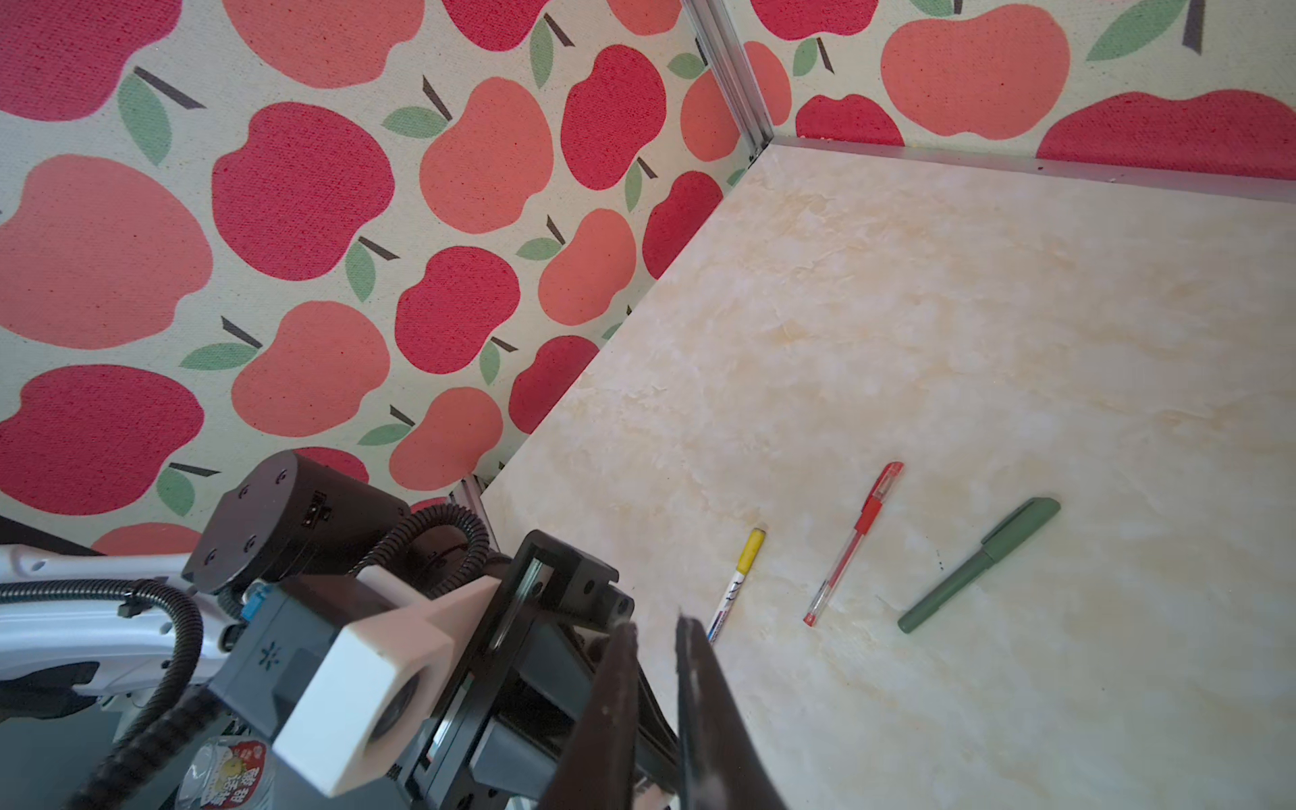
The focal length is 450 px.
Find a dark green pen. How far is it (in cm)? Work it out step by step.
Pixel: (1037, 510)
Endpoints: (900, 628), (1051, 498)
Span in pixels = √((1051 − 900)² + (628 − 498)²) = 199 px
True span ≈ 13.9 cm
Distance = focal length × true span ÷ span in pixels = 450 × 13.9 ÷ 199 = 31.4 cm
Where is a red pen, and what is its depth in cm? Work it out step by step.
Pixel: (893, 468)
Endpoints: (808, 625), (896, 462)
Span in pixels = √((896 − 808)² + (625 − 462)²) = 185 px
True span ≈ 15.0 cm
Distance = focal length × true span ÷ span in pixels = 450 × 15.0 ÷ 185 = 36.5 cm
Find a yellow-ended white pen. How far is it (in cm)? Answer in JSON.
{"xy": [758, 532], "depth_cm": 43.1}
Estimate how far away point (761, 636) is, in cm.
39.4
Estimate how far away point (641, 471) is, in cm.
55.6
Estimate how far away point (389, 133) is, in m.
0.517
